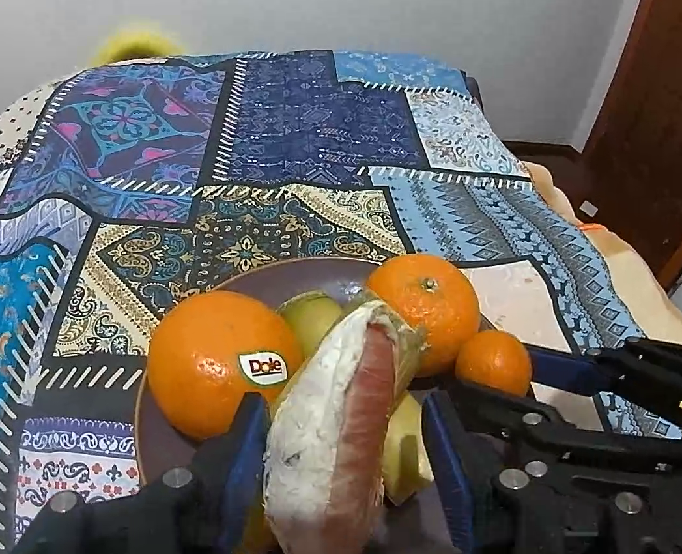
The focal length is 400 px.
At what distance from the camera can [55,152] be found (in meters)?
0.27

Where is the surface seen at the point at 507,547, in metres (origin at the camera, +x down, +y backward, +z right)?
(0.051, -0.059, 0.032)

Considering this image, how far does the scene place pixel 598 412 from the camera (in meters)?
0.20

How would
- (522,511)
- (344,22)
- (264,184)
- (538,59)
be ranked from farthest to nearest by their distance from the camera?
(538,59) → (344,22) → (264,184) → (522,511)

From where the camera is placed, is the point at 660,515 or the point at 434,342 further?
the point at 434,342

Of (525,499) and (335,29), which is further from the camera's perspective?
(335,29)

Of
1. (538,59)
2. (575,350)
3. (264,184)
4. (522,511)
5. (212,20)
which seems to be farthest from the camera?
(538,59)

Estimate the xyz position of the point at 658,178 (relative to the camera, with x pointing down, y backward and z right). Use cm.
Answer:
(-49.6, -141.9, 149.5)

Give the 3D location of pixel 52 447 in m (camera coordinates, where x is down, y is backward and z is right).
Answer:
(0.080, -0.144, -0.141)

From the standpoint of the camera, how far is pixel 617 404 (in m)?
0.21

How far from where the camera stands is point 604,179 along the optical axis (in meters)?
1.74

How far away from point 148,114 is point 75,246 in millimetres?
193

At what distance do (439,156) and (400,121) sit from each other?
6.2 cm

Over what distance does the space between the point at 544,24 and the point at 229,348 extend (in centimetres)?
183.3

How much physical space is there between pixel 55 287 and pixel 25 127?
0.23 m

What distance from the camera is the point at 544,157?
73.45 inches

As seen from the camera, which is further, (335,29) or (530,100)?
(530,100)

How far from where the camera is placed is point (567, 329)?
0.806 feet

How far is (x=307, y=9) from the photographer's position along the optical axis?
1.03 m

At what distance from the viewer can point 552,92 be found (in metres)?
1.60

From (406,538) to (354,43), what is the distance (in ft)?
4.45

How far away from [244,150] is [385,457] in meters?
0.31

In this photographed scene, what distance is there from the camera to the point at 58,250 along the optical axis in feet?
0.71
